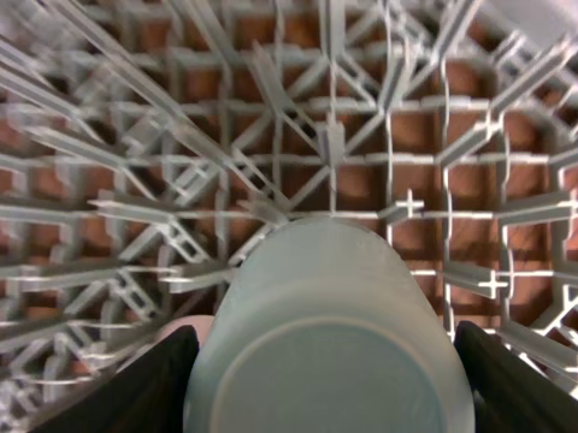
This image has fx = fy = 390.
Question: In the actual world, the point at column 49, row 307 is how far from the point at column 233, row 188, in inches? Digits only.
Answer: 6.2

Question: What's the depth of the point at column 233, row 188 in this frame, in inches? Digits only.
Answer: 10.7

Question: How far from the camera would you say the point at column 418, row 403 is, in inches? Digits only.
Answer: 2.7

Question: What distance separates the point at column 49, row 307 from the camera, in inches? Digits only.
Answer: 11.3

